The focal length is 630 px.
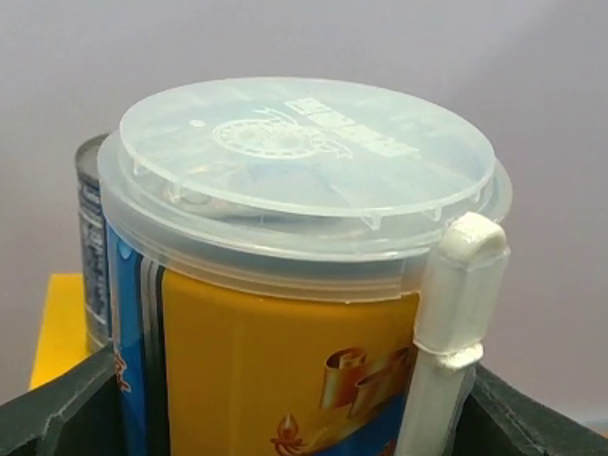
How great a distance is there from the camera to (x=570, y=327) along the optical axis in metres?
0.782

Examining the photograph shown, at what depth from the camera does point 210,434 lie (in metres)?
0.091

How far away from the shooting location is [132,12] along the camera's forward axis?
0.494 m

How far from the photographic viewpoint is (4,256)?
554 mm

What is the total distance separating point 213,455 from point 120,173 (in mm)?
44

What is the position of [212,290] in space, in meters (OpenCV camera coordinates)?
(-0.012, 0.008, 0.081)

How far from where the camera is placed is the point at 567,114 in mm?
639

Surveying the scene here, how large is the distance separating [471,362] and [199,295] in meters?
0.039

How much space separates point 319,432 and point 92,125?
1.590 ft

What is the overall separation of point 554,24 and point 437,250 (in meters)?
0.588

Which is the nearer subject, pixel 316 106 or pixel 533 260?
pixel 316 106

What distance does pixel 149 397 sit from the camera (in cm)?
9.5

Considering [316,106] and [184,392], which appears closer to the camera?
[184,392]

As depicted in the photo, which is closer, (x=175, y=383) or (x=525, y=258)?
(x=175, y=383)

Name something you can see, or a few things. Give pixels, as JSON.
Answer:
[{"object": "held can", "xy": [96, 236]}, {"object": "clear plastic lid", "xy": [308, 152]}]

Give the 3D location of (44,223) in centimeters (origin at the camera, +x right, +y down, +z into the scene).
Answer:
(-23.0, -0.4, 55.0)

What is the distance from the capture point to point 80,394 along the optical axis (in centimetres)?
10.0

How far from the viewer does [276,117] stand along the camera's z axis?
0.109 metres
